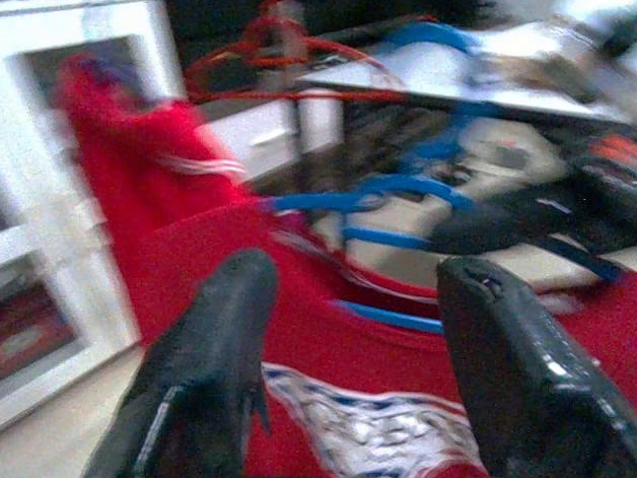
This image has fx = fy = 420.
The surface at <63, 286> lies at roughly 99 cm from the camera.
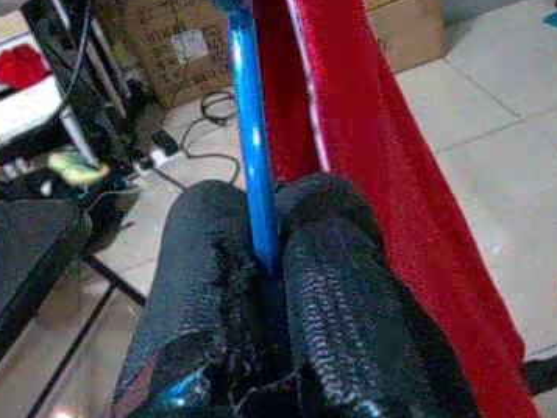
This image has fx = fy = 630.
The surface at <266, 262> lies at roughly 8 cm from the camera.
